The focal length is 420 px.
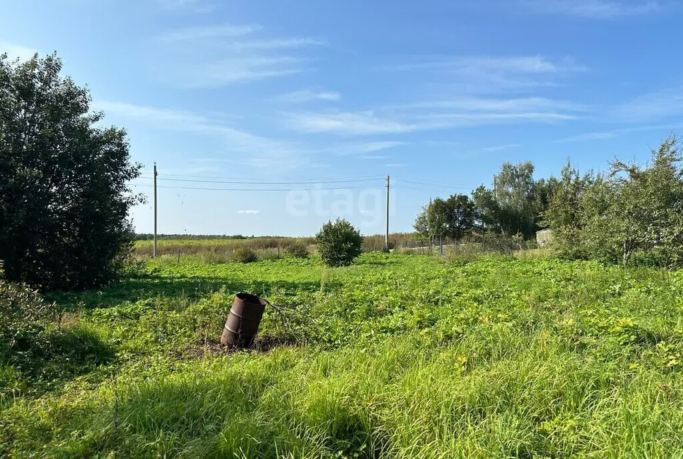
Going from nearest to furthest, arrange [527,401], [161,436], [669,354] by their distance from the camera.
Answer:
[161,436] < [527,401] < [669,354]

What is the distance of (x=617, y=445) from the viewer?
275 cm

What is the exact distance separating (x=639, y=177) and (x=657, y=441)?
43.3ft

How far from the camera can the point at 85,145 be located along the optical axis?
540 inches

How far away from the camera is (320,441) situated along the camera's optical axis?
3.12m

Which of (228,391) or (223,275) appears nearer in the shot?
(228,391)

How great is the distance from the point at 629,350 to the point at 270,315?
546 cm

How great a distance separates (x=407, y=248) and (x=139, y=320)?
1114 inches

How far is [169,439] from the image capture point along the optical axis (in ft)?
10.00

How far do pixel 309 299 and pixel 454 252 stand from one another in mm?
14214

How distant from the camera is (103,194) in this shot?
14227 millimetres

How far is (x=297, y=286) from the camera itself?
11.7 meters

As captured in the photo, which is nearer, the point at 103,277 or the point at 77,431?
the point at 77,431

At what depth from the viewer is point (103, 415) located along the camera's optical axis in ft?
10.9

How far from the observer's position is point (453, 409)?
338cm

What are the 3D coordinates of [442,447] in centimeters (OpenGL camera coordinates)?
(70, -152, -291)

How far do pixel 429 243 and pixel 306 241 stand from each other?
10142 mm

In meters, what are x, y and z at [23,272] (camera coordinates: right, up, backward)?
(-10.22, -1.38, -13.44)

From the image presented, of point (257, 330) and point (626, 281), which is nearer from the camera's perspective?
point (257, 330)

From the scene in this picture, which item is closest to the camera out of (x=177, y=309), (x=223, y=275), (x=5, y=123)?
(x=177, y=309)

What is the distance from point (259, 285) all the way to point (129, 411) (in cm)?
887

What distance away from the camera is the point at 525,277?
10.9m

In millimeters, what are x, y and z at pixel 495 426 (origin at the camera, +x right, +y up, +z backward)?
(1127, -1445, -3064)
